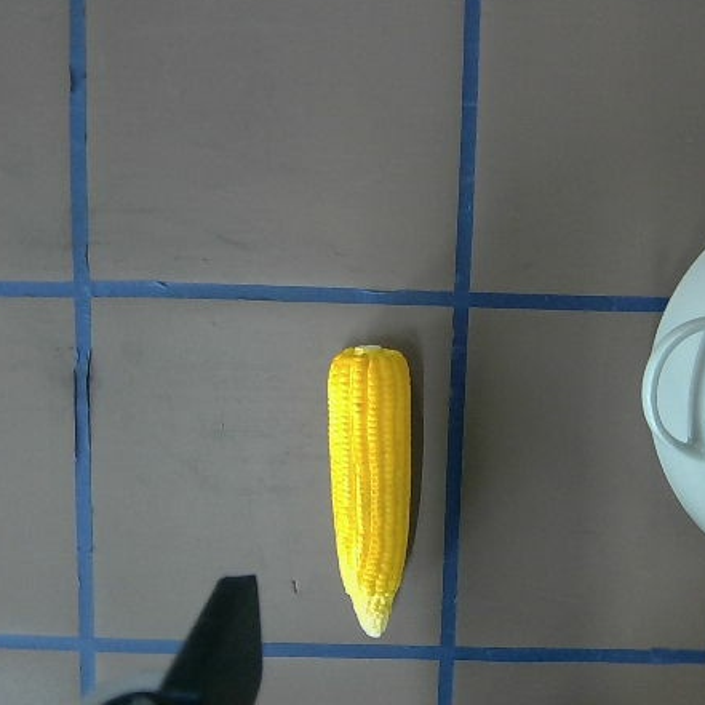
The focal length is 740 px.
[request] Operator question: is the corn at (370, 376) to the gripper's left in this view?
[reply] yes
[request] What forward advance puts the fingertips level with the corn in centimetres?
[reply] 27 cm
